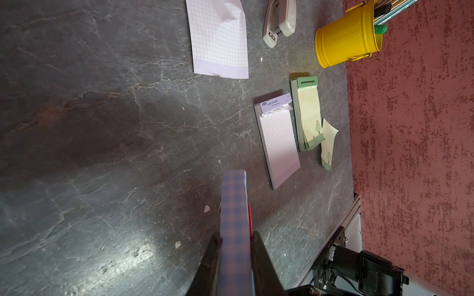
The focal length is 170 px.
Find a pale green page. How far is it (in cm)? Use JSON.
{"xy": [329, 132], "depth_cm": 46.9}
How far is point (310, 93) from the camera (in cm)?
36.9
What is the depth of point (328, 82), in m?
0.472
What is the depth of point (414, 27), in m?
0.485
